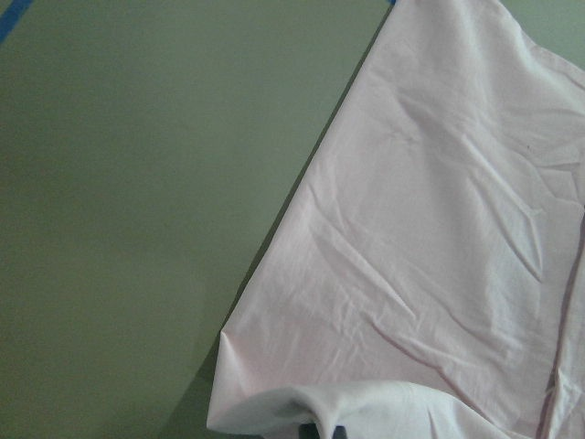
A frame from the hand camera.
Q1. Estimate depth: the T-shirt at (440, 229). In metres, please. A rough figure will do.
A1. I'd say 0.31m.

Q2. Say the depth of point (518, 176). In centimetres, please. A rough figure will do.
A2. 32cm or so.

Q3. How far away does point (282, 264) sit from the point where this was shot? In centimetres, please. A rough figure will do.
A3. It's about 28cm away.

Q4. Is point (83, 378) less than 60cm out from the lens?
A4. Yes

